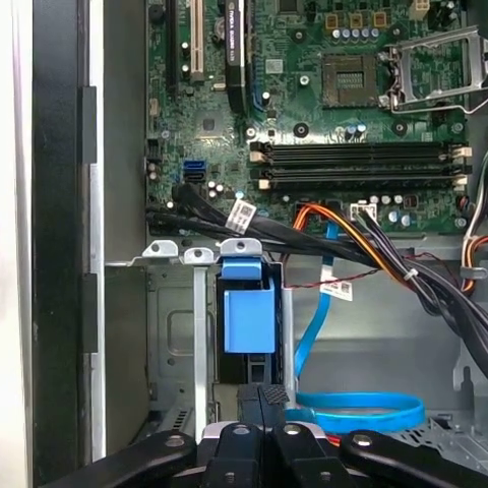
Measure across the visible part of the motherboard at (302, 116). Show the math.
Actual span ≈ 24.2 cm
Endpoints: (147, 116), (465, 116)
Span in pixels = 465 − 147 = 318 px
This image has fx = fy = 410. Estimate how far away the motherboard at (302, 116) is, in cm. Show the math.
Distance = focal length × actual span ÷ span in pixels = 410 × 24.2 ÷ 318 = 31.2 cm
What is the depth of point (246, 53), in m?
0.246
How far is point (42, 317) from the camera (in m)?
0.156
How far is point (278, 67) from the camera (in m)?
0.313
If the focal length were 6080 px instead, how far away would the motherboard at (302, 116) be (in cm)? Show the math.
Distance = focal length × actual span ÷ span in pixels = 6080 × 24.2 ÷ 318 = 462.7 cm
